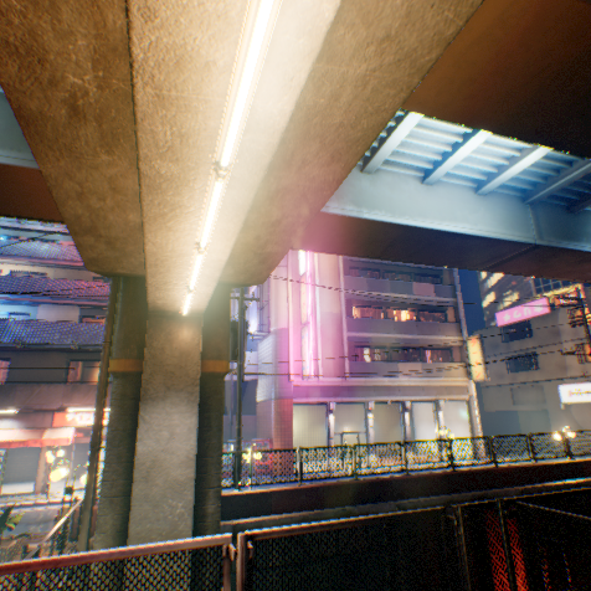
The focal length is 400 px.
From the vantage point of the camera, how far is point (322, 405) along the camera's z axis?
33871 millimetres

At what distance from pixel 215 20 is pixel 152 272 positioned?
6.04 metres

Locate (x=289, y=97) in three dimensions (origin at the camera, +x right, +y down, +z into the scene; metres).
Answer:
(-0.05, -1.91, 3.81)

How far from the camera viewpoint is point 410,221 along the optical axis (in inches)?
383

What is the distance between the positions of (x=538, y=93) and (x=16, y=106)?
22.7 feet

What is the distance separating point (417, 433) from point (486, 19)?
1404 inches

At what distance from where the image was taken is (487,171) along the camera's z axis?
1010 centimetres

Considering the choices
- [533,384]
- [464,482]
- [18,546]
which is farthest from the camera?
[533,384]

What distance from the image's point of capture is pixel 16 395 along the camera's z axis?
2050 cm

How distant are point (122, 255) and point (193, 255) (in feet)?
8.31

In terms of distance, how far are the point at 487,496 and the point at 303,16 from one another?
1822 cm

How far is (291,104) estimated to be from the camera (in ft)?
12.8

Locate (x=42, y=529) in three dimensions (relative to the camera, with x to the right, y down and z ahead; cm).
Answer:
(-910, 845, 1480)

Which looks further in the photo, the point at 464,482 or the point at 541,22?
the point at 464,482

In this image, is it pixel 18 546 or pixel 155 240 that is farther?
pixel 18 546

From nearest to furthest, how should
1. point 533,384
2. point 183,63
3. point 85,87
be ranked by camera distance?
point 183,63, point 85,87, point 533,384

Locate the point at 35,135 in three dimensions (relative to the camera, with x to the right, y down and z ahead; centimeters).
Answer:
(-335, -206, 523)

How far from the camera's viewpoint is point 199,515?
35.3 feet

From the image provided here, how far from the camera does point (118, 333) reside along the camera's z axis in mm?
11450

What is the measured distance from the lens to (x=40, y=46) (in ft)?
13.1

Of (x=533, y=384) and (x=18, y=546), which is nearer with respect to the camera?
(x=18, y=546)

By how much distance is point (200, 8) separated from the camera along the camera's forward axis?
2.97 meters

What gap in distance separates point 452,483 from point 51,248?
27.7 metres
